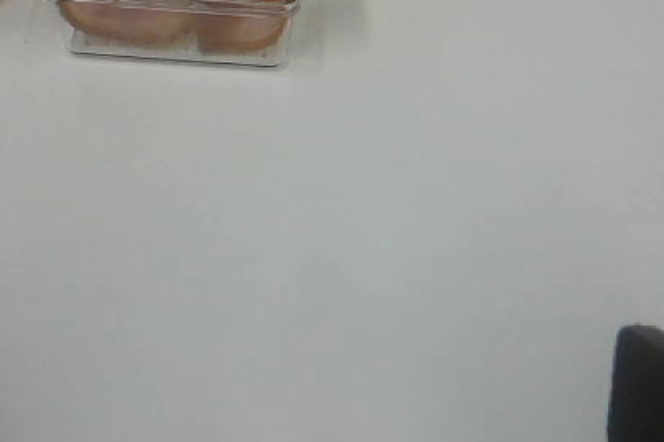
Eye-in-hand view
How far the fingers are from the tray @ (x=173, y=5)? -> 33.0 cm
